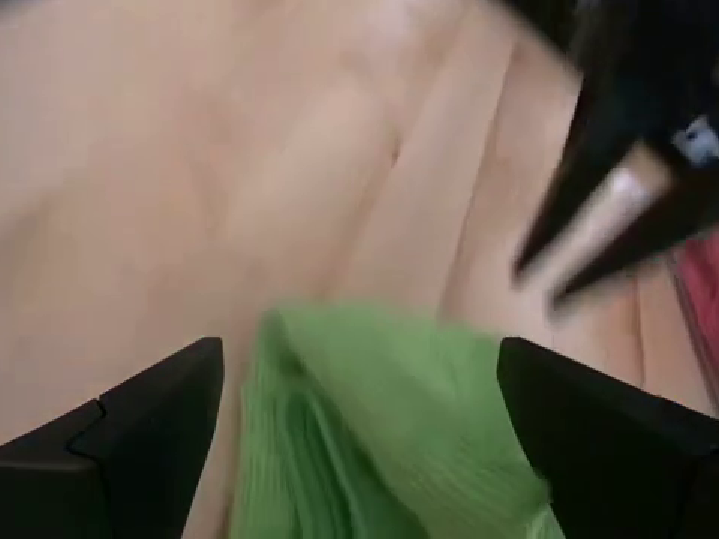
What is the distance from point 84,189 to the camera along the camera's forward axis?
0.474 feet

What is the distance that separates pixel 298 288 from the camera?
174 millimetres

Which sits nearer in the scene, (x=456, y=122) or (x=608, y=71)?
(x=608, y=71)

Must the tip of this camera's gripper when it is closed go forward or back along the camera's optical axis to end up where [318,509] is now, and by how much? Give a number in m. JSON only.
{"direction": "forward", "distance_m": 0.031}

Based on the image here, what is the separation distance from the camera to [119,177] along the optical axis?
153 mm

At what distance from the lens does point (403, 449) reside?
0.510 ft

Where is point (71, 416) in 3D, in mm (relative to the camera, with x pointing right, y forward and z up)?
(-40, 65, -21)

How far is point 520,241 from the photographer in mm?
271

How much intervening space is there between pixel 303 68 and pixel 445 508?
0.196 metres

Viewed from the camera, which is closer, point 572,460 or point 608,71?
point 572,460

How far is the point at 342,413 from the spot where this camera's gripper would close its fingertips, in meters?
0.053

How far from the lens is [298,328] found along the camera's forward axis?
0.163 meters

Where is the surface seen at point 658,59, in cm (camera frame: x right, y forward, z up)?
(7.4, 12.7, 5.3)

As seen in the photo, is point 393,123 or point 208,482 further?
point 393,123

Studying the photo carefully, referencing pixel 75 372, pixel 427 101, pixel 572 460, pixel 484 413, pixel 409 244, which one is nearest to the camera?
pixel 572 460

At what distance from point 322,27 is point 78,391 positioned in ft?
0.713

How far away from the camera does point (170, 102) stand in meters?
0.178

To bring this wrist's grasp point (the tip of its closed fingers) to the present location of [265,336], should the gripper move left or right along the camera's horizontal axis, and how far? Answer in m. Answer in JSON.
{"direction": "left", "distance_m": 0.033}

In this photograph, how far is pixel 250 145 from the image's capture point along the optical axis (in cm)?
19.1

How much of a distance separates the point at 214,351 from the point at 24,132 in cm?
10.3

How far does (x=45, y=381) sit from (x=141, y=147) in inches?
3.31

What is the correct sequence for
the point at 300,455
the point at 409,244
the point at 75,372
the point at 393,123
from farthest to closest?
1. the point at 393,123
2. the point at 409,244
3. the point at 300,455
4. the point at 75,372

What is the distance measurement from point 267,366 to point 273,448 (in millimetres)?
25

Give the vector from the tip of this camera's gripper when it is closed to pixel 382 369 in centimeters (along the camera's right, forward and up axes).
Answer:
(0.5, 5.8, -1.5)

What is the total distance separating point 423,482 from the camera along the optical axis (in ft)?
0.504

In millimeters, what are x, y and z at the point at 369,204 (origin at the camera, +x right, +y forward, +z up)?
(4, 216, 29)

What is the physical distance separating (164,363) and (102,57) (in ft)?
0.452
